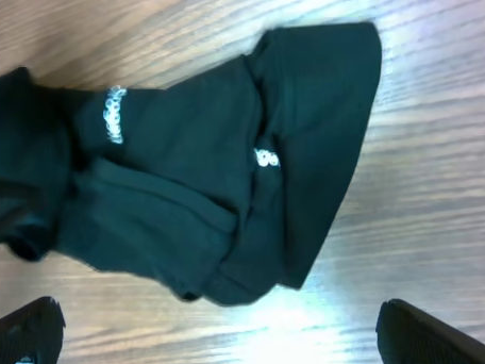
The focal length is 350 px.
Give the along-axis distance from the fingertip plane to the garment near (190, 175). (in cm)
15.5 cm
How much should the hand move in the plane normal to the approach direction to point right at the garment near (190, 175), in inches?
Left 0.8 in / down 0.8 in
